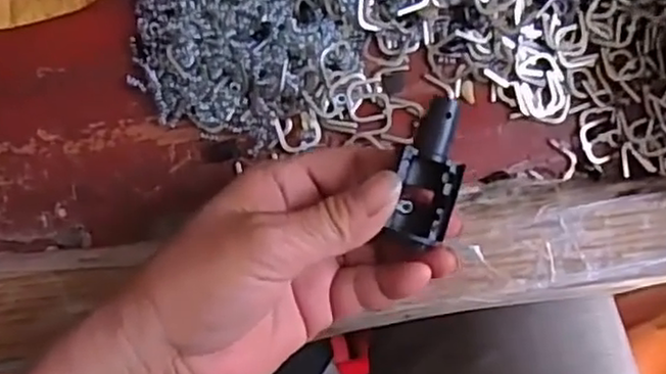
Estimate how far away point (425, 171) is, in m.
0.244
